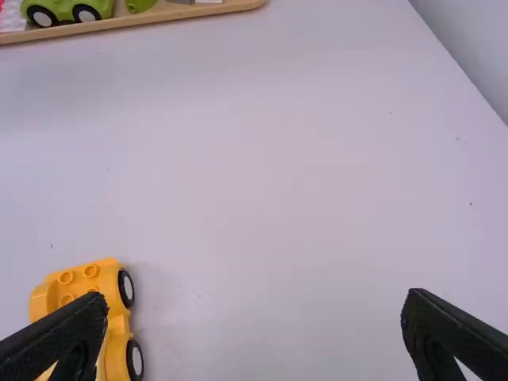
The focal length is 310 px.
The end effector reaches the green car near x=46, y=13 with its fingertips after moving 23.2 centimeters to the left, 10.3 centimeters up and 32.1 centimeters forward.
